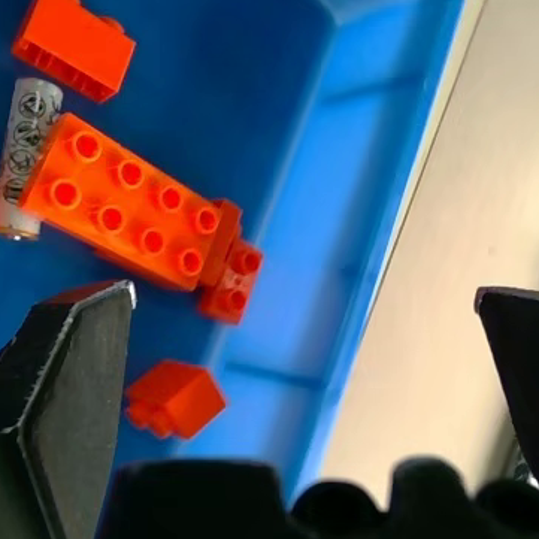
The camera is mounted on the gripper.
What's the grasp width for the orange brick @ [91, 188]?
2.9 cm or so.
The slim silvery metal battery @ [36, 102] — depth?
Around 15.8 cm.
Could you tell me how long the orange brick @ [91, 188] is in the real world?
About 5.8 cm.
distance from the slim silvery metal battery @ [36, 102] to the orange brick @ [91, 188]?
~2.7 cm
